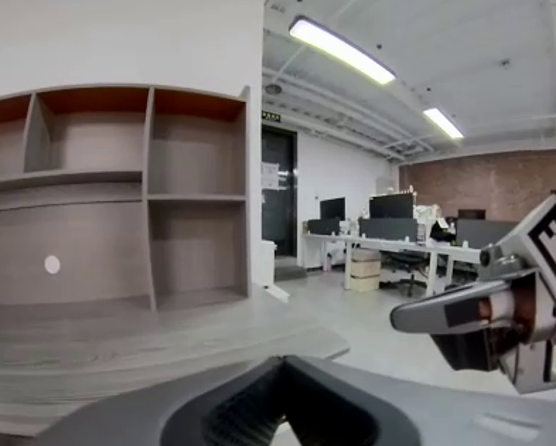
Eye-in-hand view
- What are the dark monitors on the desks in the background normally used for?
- Displaying a computer's output
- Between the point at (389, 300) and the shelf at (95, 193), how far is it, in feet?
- 9.6 feet
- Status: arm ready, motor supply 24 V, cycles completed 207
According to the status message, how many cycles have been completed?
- 207 cycles
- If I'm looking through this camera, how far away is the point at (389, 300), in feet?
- 7.9 feet
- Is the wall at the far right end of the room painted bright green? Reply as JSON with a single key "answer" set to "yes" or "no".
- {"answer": "no"}
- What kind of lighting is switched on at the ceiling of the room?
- Long, bright white strip lights
